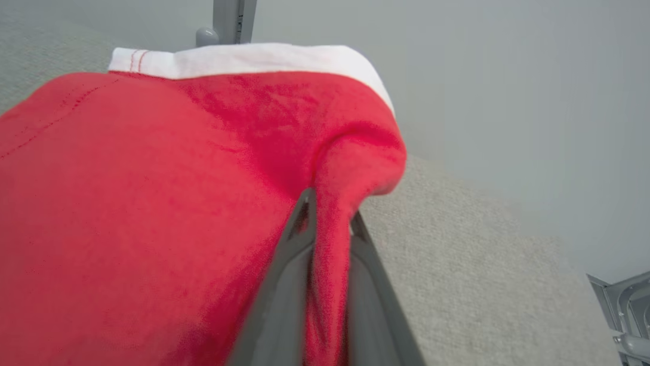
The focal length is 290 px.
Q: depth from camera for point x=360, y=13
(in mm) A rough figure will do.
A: The distance between the lens and point x=360, y=13 is 378 mm.
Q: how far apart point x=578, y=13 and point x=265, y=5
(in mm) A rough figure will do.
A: The 3D distance between point x=578, y=13 and point x=265, y=5 comes to 386 mm.
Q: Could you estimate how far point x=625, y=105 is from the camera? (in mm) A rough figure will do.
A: The camera's distance to point x=625, y=105 comes out to 383 mm.
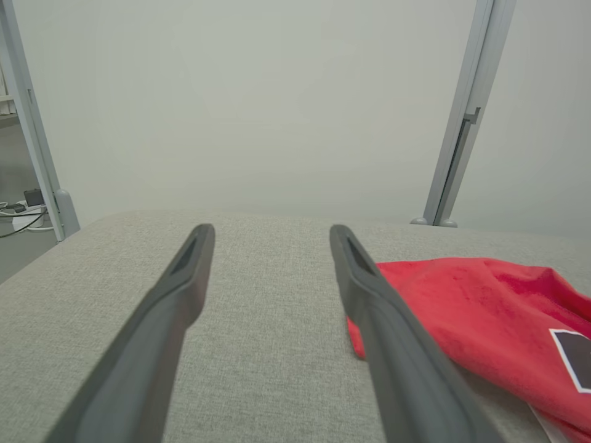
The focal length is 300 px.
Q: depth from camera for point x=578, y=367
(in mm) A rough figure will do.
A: The distance between the lens and point x=578, y=367 is 190 mm.
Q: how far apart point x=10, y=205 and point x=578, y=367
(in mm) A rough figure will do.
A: The 3D distance between point x=10, y=205 and point x=578, y=367 comes to 1636 mm.
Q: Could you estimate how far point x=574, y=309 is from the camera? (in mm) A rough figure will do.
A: The camera's distance to point x=574, y=309 comes out to 247 mm.
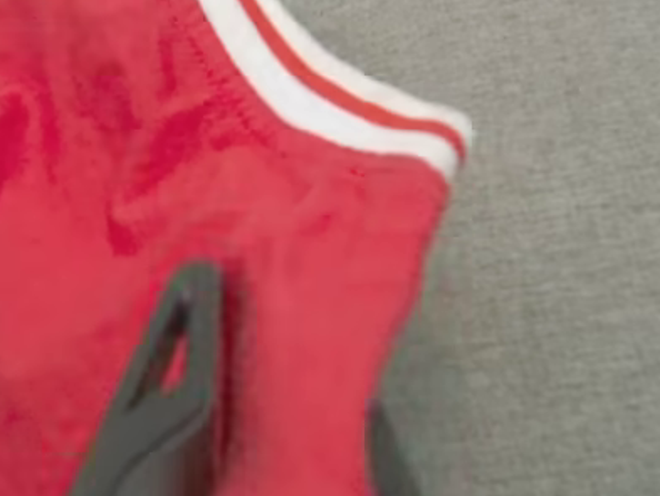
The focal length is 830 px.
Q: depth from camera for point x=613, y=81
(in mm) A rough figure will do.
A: The distance between the lens and point x=613, y=81 is 201 mm.
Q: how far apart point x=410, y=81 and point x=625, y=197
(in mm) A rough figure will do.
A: The 3D distance between point x=410, y=81 and point x=625, y=197 comes to 62 mm.
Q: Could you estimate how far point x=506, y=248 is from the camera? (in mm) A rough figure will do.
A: The camera's distance to point x=506, y=248 comes out to 180 mm.
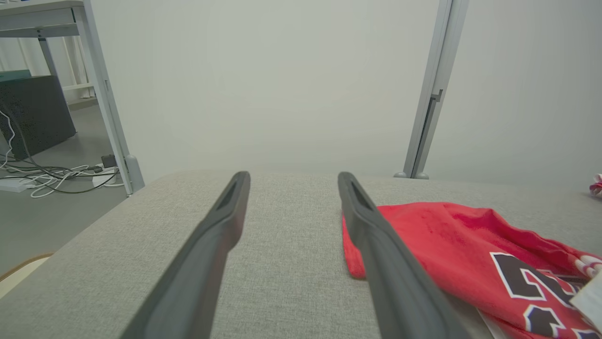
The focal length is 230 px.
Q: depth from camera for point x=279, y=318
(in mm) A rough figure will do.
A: The distance between the lens and point x=279, y=318 is 202 mm.
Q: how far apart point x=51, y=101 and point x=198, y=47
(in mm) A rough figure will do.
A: The 3D distance between point x=51, y=101 and point x=198, y=47 comes to 1581 mm.
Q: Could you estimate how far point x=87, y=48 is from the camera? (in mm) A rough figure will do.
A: The camera's distance to point x=87, y=48 comes out to 699 mm.
